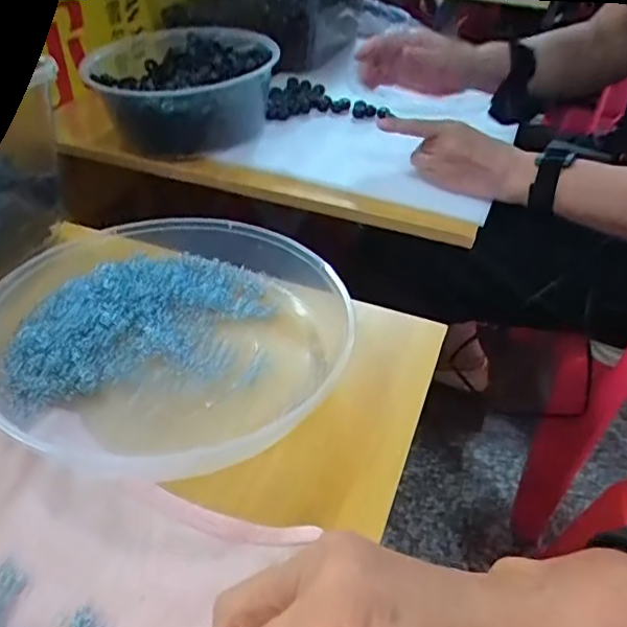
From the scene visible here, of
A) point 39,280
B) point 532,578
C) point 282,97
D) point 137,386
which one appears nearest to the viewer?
point 532,578

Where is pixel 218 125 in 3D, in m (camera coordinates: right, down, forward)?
(-0.109, -0.216, 0.672)

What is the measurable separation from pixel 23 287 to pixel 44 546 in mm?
219

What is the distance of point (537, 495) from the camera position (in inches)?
33.35

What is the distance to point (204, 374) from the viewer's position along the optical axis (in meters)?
0.375

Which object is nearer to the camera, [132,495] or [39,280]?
[132,495]

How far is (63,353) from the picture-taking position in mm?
370

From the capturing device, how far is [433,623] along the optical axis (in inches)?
8.00

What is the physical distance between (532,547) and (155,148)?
789mm

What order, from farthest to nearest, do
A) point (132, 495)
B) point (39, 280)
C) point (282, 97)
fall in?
point (282, 97) > point (39, 280) > point (132, 495)

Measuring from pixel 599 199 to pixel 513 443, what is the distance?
55.9 centimetres

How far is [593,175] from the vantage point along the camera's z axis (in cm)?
55.7

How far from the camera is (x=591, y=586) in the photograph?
229 mm

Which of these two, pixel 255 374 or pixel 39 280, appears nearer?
pixel 255 374

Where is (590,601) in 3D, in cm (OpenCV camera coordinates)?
(10.6, 11.0, 22.2)

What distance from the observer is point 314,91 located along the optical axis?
81.7 cm

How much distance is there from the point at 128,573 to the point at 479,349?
83.7 cm

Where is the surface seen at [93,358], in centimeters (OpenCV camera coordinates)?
(-14.1, 2.9, 37.4)

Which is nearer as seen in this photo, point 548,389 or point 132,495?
point 132,495

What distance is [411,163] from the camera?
0.674 meters

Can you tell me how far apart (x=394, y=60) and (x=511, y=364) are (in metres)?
0.589

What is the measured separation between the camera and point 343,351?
37.4 cm

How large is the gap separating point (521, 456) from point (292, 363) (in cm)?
72.7
